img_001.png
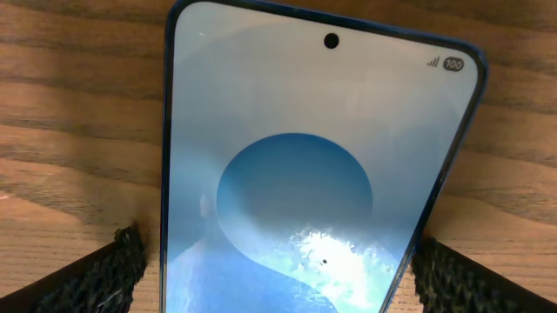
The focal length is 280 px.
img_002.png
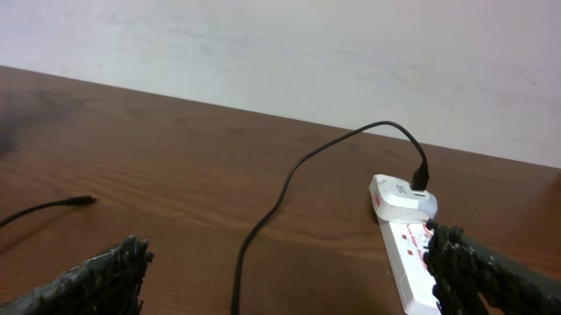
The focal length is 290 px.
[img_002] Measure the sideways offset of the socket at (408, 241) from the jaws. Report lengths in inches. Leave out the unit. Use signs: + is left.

-5.4

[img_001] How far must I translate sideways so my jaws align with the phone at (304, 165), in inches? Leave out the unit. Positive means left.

-0.3

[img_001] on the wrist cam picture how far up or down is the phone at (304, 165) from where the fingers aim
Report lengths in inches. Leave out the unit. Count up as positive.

1.4

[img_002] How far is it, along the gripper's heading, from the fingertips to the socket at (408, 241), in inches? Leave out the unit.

6.5

